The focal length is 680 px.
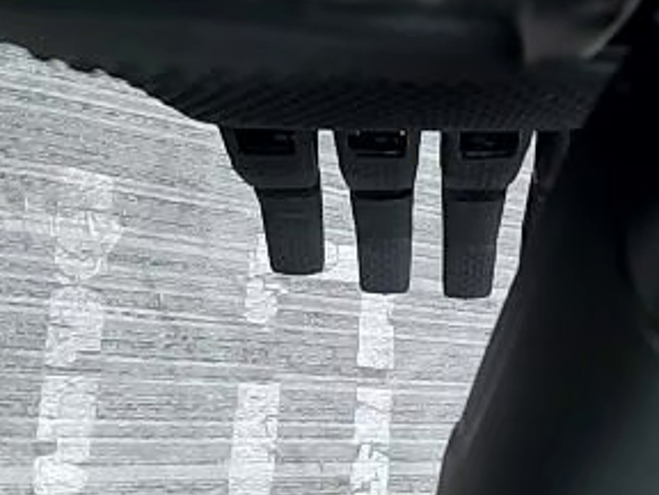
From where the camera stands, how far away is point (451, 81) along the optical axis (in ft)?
0.202

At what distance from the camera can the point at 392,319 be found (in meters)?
0.709

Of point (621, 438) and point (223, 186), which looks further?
point (223, 186)

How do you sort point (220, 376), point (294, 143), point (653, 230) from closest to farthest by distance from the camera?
point (653, 230), point (294, 143), point (220, 376)

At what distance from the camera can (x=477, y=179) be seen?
0.127 m

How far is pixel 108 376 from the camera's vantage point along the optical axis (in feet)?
1.935

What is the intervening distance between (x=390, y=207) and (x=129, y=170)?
0.512 m

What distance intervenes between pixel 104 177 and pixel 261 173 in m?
0.520

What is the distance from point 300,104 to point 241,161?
5.3 centimetres

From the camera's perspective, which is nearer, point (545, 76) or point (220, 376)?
point (545, 76)

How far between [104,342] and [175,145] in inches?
7.34

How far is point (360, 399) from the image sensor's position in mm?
674

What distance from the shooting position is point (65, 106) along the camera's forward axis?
0.621 metres

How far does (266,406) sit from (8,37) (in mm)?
600

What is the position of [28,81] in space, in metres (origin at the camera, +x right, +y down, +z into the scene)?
(-0.240, -0.132, 0.615)

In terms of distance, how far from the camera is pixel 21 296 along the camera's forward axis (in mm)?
573

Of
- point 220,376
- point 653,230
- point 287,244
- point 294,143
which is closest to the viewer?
point 653,230

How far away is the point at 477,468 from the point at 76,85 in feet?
2.059

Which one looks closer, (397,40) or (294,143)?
(397,40)

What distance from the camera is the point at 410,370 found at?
704 millimetres

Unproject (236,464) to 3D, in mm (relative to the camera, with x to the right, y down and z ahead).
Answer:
(-83, 195, 616)

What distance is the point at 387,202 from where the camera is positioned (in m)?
0.152

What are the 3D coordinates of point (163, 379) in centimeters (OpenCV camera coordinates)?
(-14.1, 11.4, 60.6)
